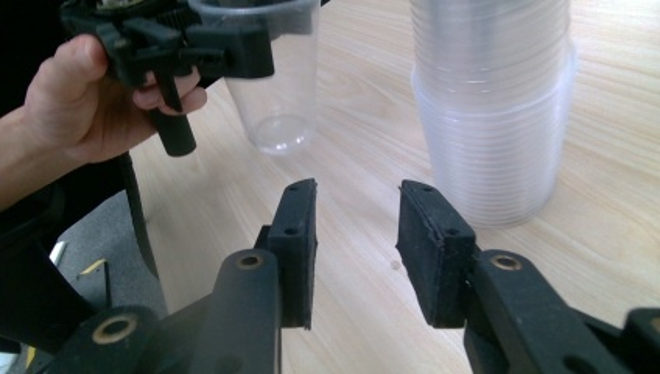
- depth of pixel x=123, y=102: 24.2 cm.
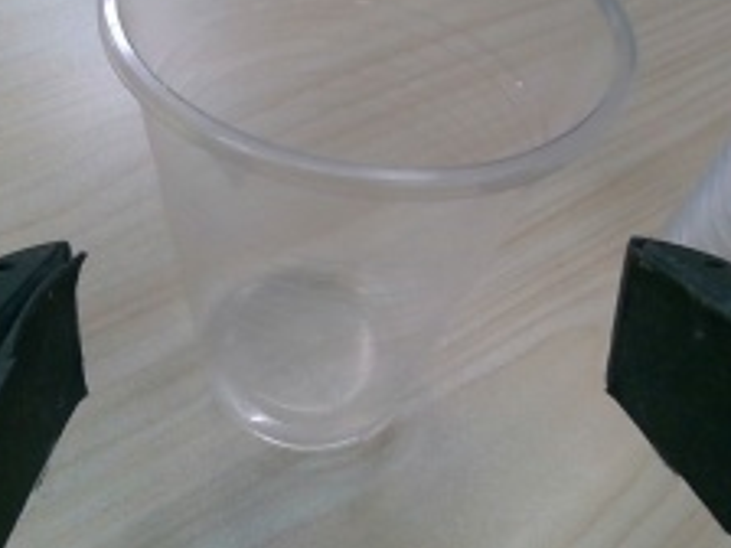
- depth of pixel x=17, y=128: 19.1 cm.
